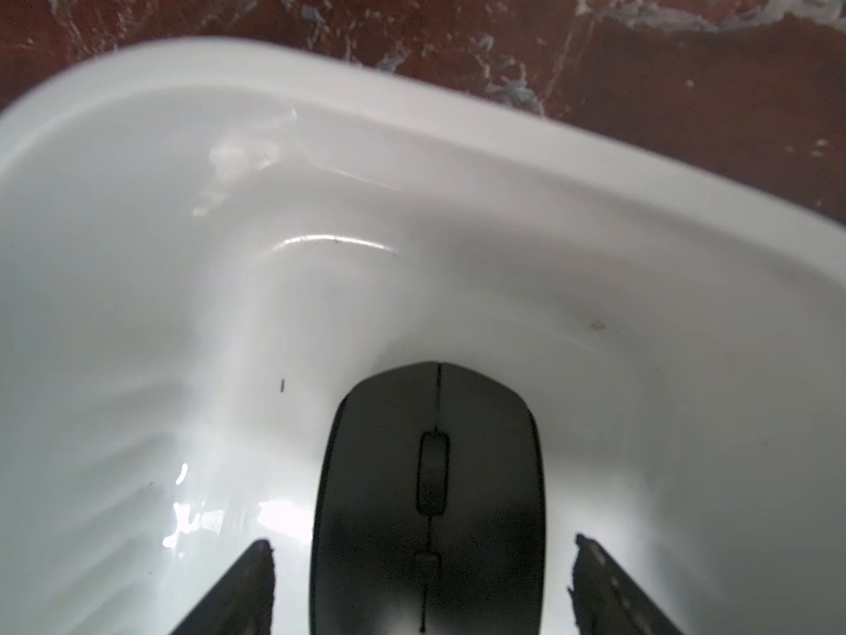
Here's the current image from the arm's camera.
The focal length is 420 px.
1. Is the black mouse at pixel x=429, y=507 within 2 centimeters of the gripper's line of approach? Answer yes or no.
Yes.
